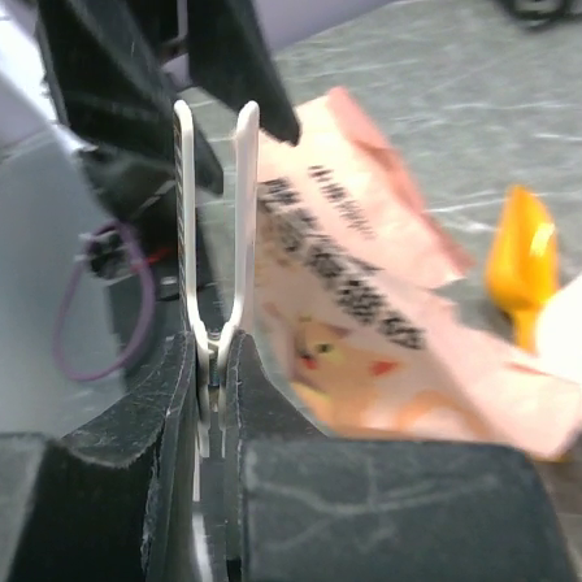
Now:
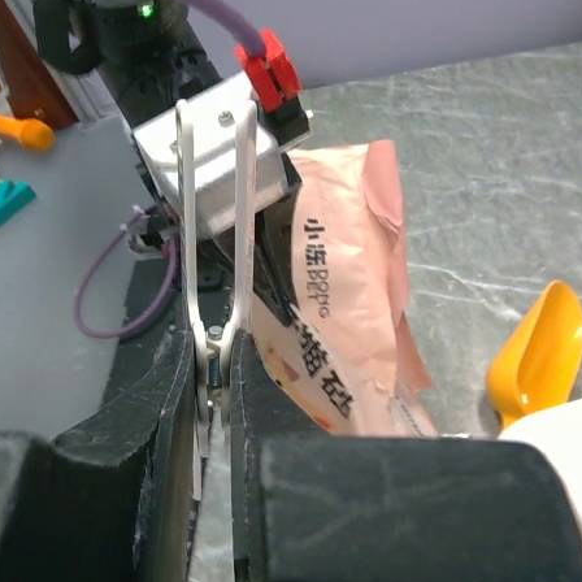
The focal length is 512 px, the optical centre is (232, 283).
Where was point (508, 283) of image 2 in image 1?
[465, 202]
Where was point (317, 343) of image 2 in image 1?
[368, 288]
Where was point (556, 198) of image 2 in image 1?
[476, 118]
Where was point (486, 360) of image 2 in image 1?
[477, 271]
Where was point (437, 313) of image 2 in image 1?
hidden
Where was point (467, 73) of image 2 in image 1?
[355, 30]
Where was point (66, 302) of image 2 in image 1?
[46, 350]
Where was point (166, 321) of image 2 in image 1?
[161, 337]
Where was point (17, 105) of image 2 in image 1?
out of view
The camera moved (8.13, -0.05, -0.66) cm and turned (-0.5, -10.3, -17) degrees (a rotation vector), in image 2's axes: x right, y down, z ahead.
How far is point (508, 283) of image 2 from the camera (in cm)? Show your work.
Same point in image 1: (465, 202)
Lens distortion: small
Corrected for the turn = (465, 202) rotated by (0.5, 10.3, 17) degrees = (603, 283)
Parallax in x = 603 - 508 = 95 px
Pixels from centre = 603 - 232 = 371 px
Depth = (focal length * move right - pixels from centre * move ahead) / parallax = (512 * 8.13 - 371 * (-0.66)) / 95 = (4162.56 - (-244.86)) / 95 = 4407.42 / 95 = 46.4 cm
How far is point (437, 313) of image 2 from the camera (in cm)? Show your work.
Same point in image 1: hidden, so can't triangulate
Estimated depth ≈ 46.7 cm
